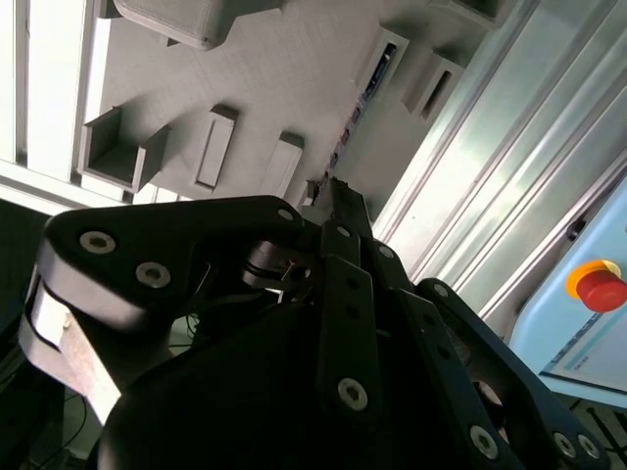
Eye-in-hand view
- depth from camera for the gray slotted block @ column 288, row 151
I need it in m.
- 0.257m.
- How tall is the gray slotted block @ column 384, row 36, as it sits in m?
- 0.028m.
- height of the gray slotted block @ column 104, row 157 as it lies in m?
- 0.034m.
